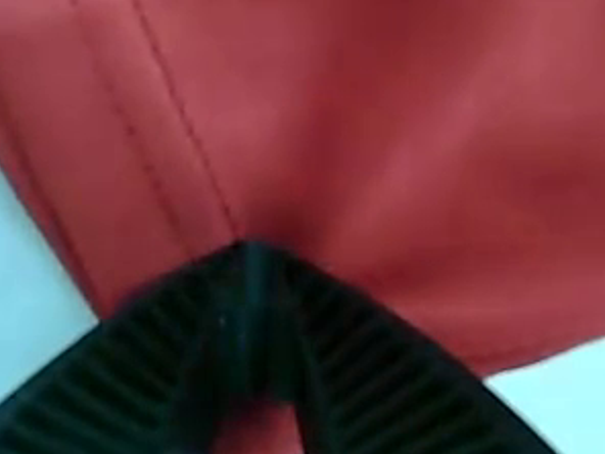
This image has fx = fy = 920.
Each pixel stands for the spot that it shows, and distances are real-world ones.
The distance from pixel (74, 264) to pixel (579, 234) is 74 mm.
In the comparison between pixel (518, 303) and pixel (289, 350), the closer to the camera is pixel (289, 350).
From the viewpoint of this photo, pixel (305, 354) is 106 mm away.
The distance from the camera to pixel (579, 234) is 139 mm.
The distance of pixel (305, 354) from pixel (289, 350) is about 9 mm.
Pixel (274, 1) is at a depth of 118 mm.
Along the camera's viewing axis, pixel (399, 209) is 129 mm out.
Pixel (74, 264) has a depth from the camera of 126 mm.
